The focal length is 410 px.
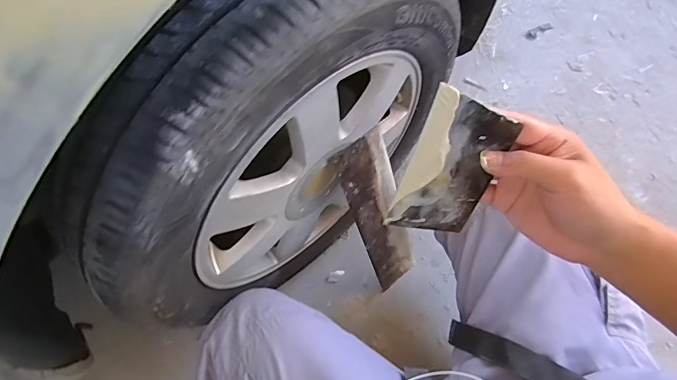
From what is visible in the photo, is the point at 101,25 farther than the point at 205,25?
No

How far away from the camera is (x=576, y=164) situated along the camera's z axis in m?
0.291

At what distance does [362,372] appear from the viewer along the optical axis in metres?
0.508

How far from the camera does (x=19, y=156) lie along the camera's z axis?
7.13 inches

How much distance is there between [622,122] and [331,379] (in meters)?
0.885

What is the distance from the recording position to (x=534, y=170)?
0.297 m

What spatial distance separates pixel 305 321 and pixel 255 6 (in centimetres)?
39.7

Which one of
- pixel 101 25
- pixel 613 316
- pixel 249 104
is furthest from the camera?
pixel 613 316

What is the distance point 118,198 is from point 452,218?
0.283m

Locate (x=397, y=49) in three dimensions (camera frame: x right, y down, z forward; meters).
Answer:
(0.068, -0.162, 0.476)

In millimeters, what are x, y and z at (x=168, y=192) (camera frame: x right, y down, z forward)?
(-140, 2, 341)

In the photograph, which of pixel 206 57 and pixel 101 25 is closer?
pixel 101 25

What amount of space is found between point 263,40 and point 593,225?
0.278 metres

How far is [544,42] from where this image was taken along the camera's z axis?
1004 mm

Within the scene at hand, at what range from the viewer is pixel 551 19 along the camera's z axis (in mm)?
1034

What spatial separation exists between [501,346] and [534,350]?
35 mm

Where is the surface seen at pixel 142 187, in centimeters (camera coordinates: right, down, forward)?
(-15.8, -0.2, 33.2)

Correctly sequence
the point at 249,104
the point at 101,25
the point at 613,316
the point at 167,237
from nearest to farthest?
the point at 101,25 < the point at 249,104 < the point at 167,237 < the point at 613,316

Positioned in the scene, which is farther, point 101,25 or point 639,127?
point 639,127

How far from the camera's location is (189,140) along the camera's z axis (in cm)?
32.1

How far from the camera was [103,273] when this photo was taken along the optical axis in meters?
0.380

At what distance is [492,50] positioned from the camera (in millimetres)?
1004

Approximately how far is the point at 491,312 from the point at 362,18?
376 mm
